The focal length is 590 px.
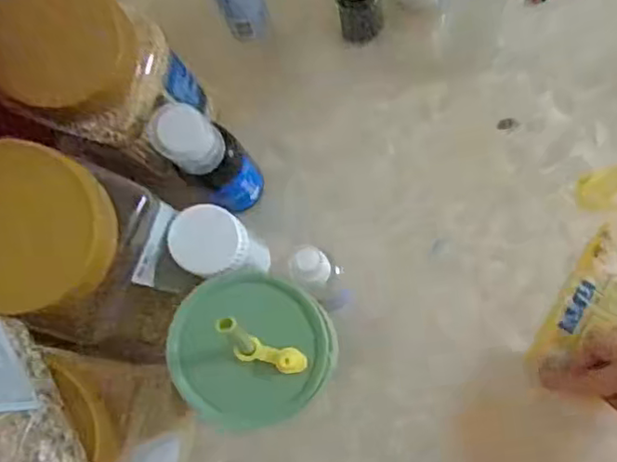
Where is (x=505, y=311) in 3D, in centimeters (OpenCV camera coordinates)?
(17.1, 6.9, 48.9)

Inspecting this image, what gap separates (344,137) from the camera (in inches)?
21.96

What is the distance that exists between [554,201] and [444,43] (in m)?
0.17

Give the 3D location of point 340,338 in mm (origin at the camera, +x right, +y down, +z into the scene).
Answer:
(29, 94, 512)

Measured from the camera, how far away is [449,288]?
507 mm

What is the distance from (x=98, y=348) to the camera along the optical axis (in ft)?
1.33

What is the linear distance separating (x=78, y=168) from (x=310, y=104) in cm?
21.6

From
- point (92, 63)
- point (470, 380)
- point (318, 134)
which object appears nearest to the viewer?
point (92, 63)

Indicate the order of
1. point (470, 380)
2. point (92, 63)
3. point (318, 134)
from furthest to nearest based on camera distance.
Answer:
point (318, 134), point (470, 380), point (92, 63)

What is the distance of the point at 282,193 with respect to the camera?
0.55 metres

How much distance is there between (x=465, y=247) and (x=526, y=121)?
125mm

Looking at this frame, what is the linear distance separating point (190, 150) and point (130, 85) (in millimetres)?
50

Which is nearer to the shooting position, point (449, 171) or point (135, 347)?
point (135, 347)

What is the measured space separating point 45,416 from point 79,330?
0.07 metres

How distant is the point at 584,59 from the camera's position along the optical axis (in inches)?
20.68

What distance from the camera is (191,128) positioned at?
0.43 m

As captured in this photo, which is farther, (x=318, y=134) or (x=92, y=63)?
(x=318, y=134)

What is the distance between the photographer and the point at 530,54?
534 mm

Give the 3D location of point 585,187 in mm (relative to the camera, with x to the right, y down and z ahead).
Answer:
(242, -41, 489)

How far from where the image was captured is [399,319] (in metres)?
0.51

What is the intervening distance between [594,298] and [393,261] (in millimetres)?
179

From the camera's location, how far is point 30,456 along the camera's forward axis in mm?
319
